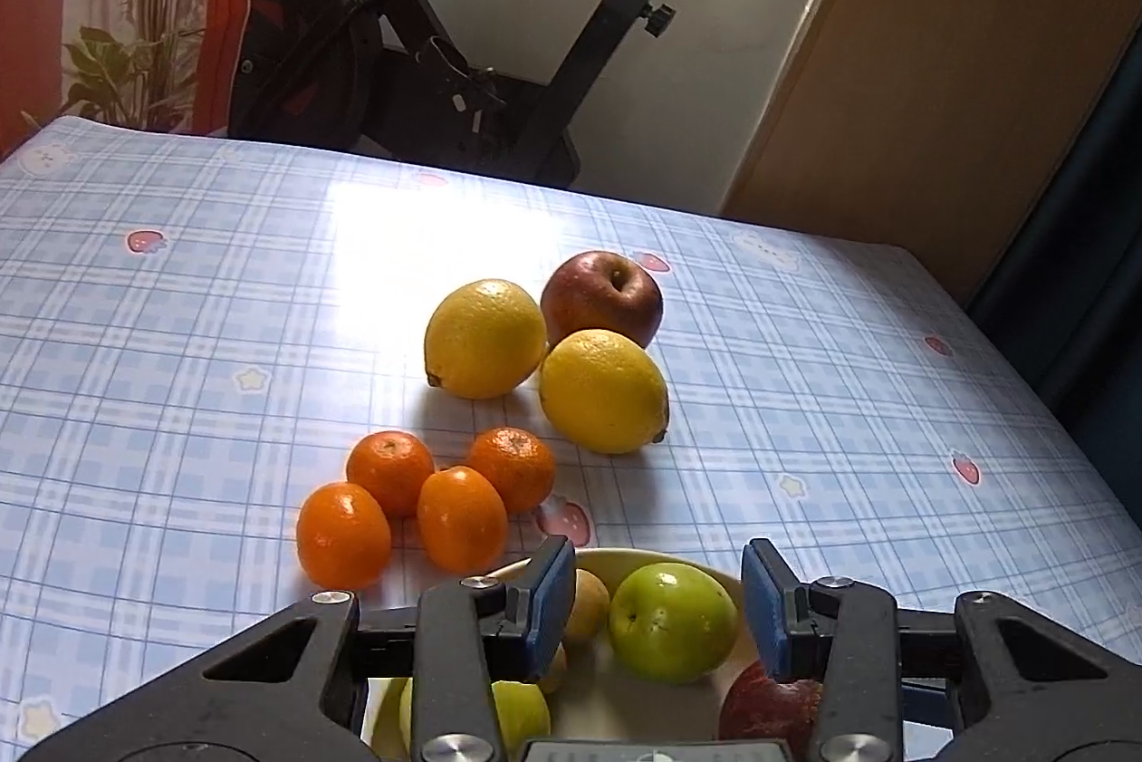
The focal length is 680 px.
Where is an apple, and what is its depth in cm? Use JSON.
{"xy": [672, 618], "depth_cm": 22.9}
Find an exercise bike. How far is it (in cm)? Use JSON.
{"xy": [320, 78], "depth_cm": 99.9}
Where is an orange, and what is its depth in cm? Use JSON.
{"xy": [390, 467], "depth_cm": 25.3}
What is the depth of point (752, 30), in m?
1.167
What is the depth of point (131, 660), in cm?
17.4
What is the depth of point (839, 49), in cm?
61.3
